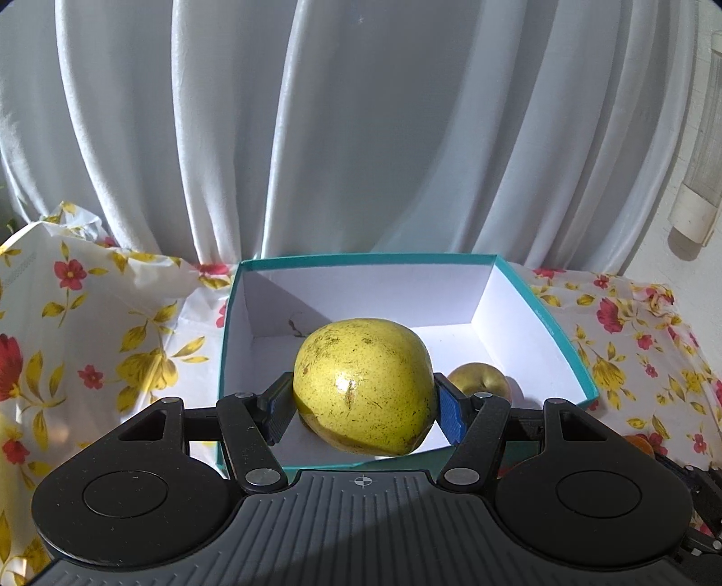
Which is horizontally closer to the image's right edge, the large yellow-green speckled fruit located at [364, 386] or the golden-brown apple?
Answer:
the golden-brown apple
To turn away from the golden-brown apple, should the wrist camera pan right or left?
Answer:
left
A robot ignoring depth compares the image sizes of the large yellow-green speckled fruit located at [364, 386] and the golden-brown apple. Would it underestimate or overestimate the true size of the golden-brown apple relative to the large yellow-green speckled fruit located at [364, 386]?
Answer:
underestimate
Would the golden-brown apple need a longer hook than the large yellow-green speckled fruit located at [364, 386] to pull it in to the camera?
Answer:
yes
